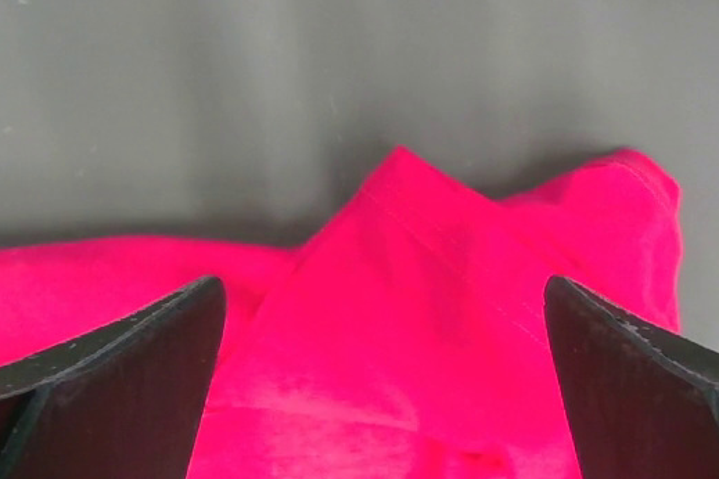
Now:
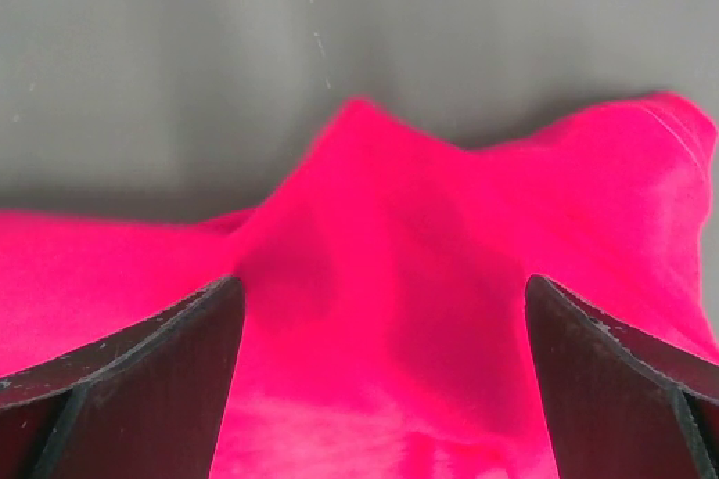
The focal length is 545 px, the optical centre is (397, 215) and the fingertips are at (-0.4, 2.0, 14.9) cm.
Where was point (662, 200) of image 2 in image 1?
[645, 246]
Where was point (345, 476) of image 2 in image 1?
out of view
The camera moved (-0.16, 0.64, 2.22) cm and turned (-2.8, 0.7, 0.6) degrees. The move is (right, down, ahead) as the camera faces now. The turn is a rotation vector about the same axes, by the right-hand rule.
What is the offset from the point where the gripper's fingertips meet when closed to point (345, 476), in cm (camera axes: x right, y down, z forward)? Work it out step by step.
Same point in image 1: out of view, so can't triangulate
Depth ~ 18.4 cm
Right of the camera = (x - centre x) * depth / focal length = (345 - 397) * 18.4 / 545 = -1.8 cm
Down from the camera = (y - centre y) * depth / focal length = (476 - 215) * 18.4 / 545 = 8.8 cm
From the fingertips = (right, down, depth) - fingertips = (-1.8, 8.8, 18.4) - (-0.4, 2.0, 14.9) = (-1.4, 6.8, 3.5) cm
Would the fingertips close on that exact spot? no
